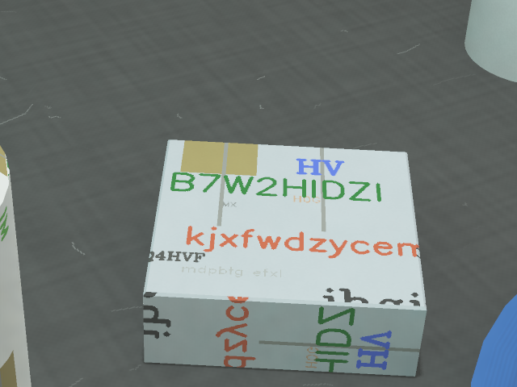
### Could you check if the box located at (284,260) is closer to the camera than 460 mm?
[a] No [b] Yes
[b] Yes

### Is the surface at (296,6) less than 300 mm away from where the picture was taken?
[a] No [b] Yes
[a] No

### Work out how far the surface at (493,22) is from the camera's viewpoint.
[a] 493 mm [b] 1079 mm
[a] 493 mm

### distance from the surface at (370,140) to the box located at (284,260)?
[a] 165 mm [b] 117 mm
[b] 117 mm

